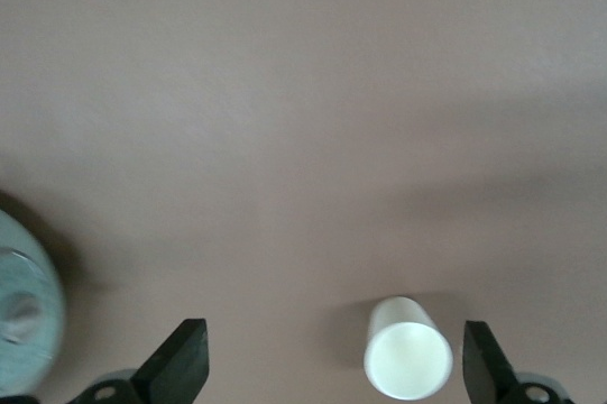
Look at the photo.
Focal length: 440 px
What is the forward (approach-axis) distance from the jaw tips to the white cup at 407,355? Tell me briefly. Around 22.5 cm to go.
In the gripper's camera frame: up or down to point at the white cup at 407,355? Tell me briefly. Shift down.
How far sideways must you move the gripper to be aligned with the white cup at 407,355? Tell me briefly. Estimate: 5.1 cm to the right.
